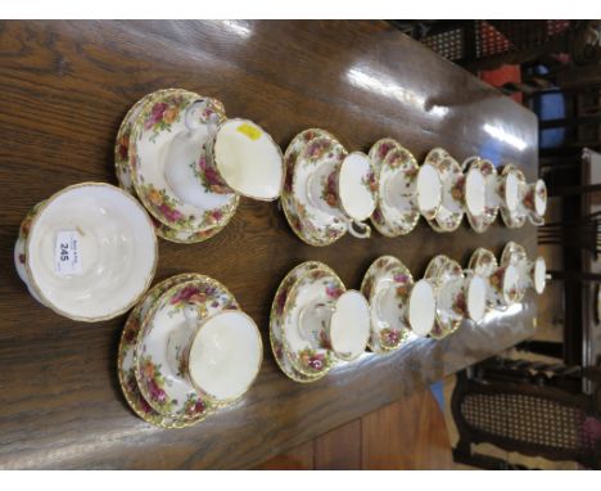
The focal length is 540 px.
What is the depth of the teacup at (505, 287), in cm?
147.9
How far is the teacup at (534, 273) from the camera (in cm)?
163.8
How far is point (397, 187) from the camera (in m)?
1.16
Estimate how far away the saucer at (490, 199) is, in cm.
147.4
